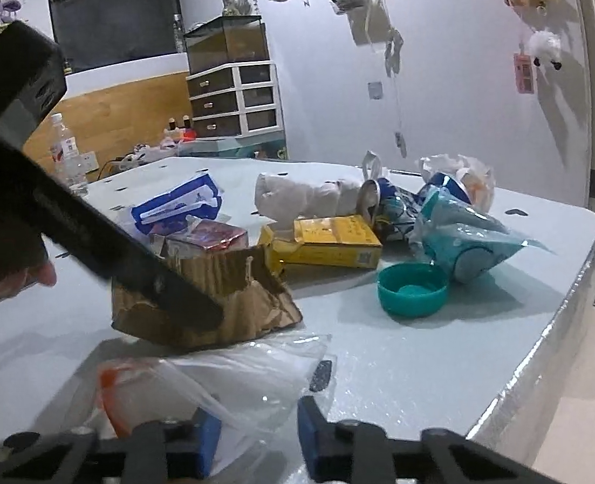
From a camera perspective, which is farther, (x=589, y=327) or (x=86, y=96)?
(x=86, y=96)

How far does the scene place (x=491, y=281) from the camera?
0.279 m

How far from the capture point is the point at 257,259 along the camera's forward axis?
0.276 meters

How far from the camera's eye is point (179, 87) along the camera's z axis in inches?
71.62

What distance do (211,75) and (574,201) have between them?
1.312m

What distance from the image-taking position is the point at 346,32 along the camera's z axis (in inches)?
47.56

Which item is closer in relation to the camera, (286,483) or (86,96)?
(286,483)

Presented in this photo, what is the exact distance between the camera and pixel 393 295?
25.0 centimetres

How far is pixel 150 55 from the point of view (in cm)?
174.6

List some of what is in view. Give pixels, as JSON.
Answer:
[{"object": "clear plastic bag", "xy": [221, 385]}]

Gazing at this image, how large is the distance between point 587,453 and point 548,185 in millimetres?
743

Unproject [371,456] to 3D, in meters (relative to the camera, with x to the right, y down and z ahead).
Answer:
(0.016, 0.044, 0.074)

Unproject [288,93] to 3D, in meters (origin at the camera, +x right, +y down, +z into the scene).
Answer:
(-0.025, -0.587, 1.515)

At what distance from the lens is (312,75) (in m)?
1.392

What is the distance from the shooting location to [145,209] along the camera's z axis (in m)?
0.449

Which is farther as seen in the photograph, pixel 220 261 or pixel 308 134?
pixel 308 134

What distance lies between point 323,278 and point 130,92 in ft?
5.656

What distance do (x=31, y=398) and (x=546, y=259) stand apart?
414 mm
